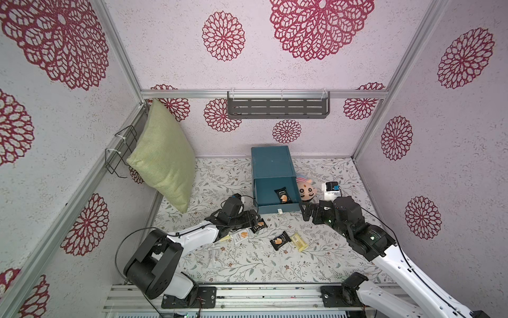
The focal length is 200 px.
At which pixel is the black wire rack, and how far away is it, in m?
(116, 159), 0.770 m
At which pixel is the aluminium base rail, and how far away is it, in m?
(299, 296), 0.772 m
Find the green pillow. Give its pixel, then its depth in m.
(169, 168), 0.858 m
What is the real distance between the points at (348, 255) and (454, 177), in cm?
47.5
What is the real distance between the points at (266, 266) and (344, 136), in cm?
85.9
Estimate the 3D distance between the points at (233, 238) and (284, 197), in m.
0.30
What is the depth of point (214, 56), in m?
0.84
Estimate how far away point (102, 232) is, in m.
0.74
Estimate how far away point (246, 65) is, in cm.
86.7
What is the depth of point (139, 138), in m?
0.81
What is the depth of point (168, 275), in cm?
45.9
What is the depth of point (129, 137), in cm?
84.1
